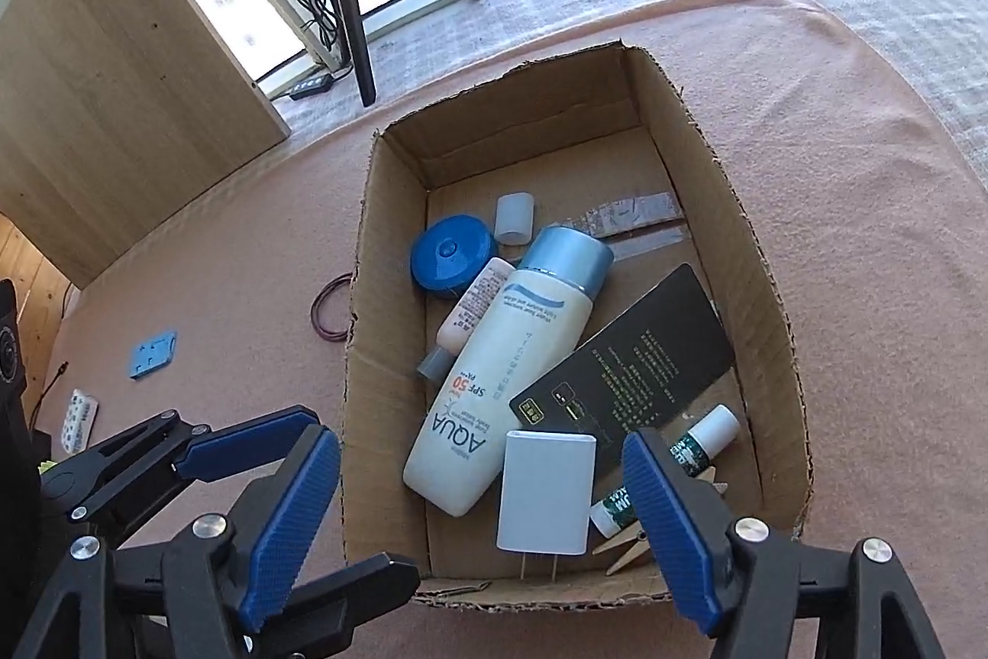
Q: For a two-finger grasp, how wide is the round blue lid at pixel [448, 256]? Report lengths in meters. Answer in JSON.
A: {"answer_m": 0.049}
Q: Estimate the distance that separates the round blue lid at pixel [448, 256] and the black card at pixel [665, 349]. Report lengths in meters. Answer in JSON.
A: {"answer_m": 0.127}
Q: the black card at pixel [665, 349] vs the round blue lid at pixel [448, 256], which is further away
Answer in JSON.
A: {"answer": "round blue lid"}
